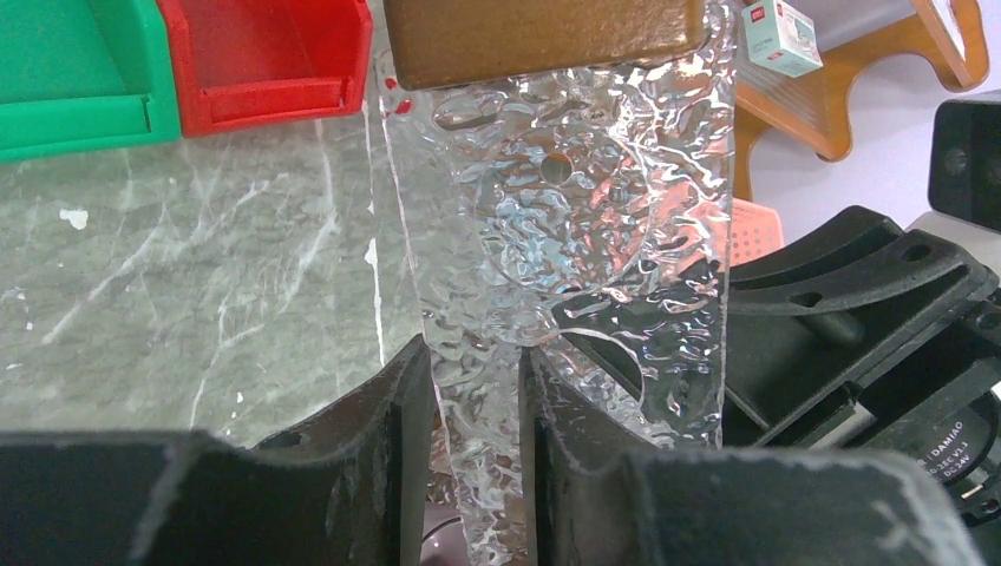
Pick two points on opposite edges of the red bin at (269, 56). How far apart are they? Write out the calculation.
Real size ≈ 11.7 cm
Opposite edges: (174, 68), (366, 68)
Size in the image = 366 - 174 = 192 px
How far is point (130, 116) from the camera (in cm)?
26.5
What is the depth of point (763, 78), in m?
0.54
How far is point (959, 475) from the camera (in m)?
0.17
